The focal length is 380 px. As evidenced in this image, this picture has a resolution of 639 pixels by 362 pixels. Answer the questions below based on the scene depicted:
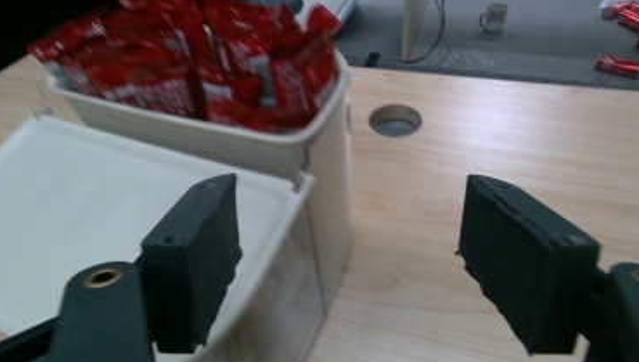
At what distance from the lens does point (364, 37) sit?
1804 mm

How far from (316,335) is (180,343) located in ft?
0.548

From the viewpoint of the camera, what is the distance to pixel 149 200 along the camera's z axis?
6.24 inches

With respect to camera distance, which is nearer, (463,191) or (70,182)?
(70,182)

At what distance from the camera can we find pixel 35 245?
0.152 meters

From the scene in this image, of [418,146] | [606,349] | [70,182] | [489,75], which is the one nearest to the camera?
[606,349]

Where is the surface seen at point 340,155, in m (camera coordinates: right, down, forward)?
(0.010, -0.013, 0.182)

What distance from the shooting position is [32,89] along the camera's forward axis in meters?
0.474

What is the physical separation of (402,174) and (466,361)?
14.5 cm

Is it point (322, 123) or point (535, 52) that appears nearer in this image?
point (322, 123)

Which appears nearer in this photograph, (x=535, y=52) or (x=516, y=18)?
(x=535, y=52)

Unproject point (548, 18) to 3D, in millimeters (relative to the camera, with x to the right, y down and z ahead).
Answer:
(1078, -767, 1751)

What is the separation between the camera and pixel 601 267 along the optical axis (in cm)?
23.5

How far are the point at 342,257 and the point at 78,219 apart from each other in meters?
0.146

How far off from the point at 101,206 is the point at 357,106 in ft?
0.871

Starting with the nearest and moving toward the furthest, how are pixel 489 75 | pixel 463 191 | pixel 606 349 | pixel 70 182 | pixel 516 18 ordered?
pixel 606 349, pixel 70 182, pixel 463 191, pixel 489 75, pixel 516 18

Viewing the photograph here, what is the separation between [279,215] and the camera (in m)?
0.141

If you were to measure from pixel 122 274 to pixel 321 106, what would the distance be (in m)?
0.106

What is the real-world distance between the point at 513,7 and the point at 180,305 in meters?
2.225

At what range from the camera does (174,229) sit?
0.239 ft

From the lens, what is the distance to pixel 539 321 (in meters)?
0.072

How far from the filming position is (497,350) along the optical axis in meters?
0.210

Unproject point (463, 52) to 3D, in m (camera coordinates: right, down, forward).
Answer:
(0.627, -0.559, 1.629)
